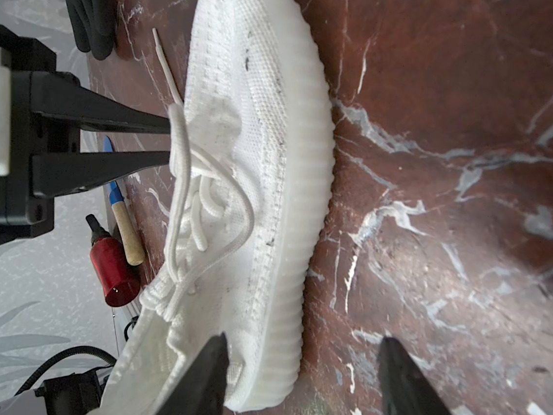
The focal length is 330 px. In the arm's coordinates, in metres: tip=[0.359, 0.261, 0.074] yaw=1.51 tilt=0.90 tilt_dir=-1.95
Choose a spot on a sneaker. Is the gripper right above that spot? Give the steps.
Sneaker: pixel (250, 120)
Where the gripper would land: (414, 272)
Gap right in the picture: about -0.065 m
Gap up in the picture: about 0.055 m
Picture right, in the arm's axes = (cos(yaw), sin(yaw)) = (cos(1.51), sin(1.51)) = (0.061, 0.998)
Picture up, in the arm's axes = (-sin(yaw), cos(yaw)) = (-0.998, 0.061)
Move = gap right * picture right + gap up * picture up = -0.065 * (0.061, 0.998) + 0.055 * (-0.998, 0.061) = (-0.059, -0.062) m
Target = tip + move = (0.359, 0.261) + (-0.059, -0.062) = (0.300, 0.199) m
Length of the move = sqrt((-0.059)^2 + (-0.062)^2) = 0.086 m
Lined up (within 0.02 m)? 0.086 >= 0.02, so no
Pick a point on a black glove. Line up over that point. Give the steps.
Black glove: pixel (91, 8)
Where the gripper would land: (414, 272)
Gap right in the picture: about -0.408 m
Gap up in the picture: about 0.151 m
Picture right, in the arm's axes = (cos(yaw), sin(yaw)) = (cos(1.51), sin(1.51)) = (0.061, 0.998)
Picture up, in the arm's axes = (-sin(yaw), cos(yaw)) = (-0.998, 0.061)
Move = gap right * picture right + gap up * picture up = -0.408 * (0.061, 0.998) + 0.151 * (-0.998, 0.061) = (-0.176, -0.398) m
Target = tip + move = (0.359, 0.261) + (-0.176, -0.398) = (0.183, -0.137) m
Length of the move = sqrt((-0.176)^2 + (-0.398)^2) = 0.435 m
Already lined up (within 0.02 m)? 0.435 >= 0.02, so no
